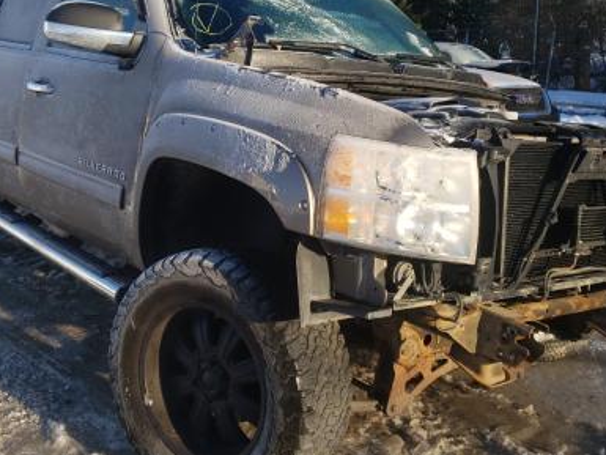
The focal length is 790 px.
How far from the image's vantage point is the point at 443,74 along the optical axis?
142 inches

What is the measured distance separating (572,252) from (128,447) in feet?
5.99

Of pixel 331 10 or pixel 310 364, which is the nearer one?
pixel 310 364

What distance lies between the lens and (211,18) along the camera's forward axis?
3.31 m

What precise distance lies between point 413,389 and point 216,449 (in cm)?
73

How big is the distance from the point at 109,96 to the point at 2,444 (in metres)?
1.47

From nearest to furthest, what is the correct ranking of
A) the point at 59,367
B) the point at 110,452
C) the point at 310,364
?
1. the point at 310,364
2. the point at 110,452
3. the point at 59,367

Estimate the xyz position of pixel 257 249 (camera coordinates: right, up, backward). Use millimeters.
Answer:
(-174, -83, -2995)

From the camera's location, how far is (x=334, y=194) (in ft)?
7.49

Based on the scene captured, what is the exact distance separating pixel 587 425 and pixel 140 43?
8.04 feet

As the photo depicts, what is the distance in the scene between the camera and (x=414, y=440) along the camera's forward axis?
3.27m

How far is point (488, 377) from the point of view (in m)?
2.90

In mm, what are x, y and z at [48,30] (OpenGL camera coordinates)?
(-1066, 823, -3214)

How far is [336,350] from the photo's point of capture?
2.55m

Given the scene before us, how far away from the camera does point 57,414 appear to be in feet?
11.0

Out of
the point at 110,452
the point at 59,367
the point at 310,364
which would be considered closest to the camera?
the point at 310,364

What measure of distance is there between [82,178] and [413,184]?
1739mm

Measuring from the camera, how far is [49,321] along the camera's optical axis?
14.3ft

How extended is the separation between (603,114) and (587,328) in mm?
13653

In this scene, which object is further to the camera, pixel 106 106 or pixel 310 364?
pixel 106 106

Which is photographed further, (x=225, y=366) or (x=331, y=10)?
(x=331, y=10)

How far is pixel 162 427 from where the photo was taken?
9.37ft

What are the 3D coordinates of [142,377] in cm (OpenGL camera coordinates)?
(-59, -54, -288)
